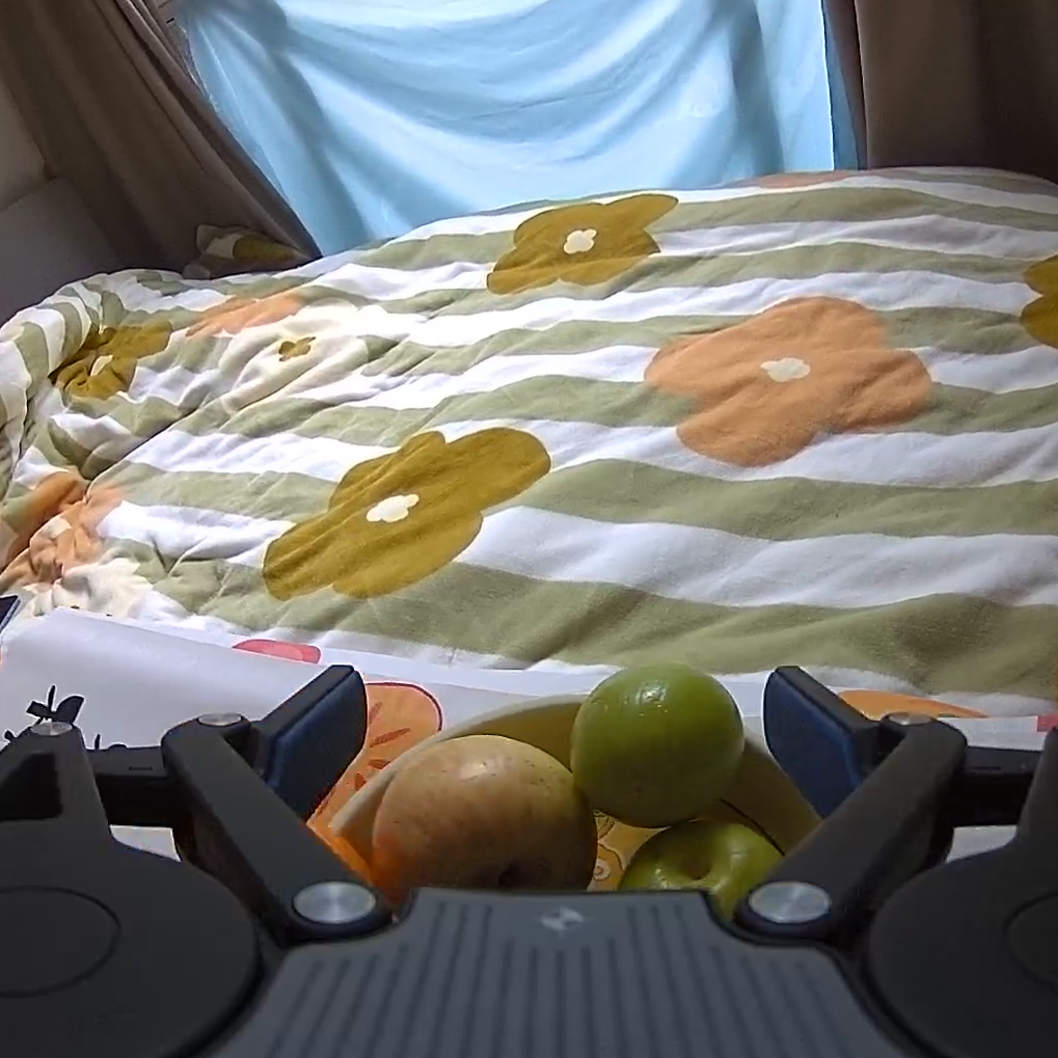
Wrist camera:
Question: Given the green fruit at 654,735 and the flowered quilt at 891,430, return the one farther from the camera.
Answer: The flowered quilt

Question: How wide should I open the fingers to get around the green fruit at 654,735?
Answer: 0.053 meters

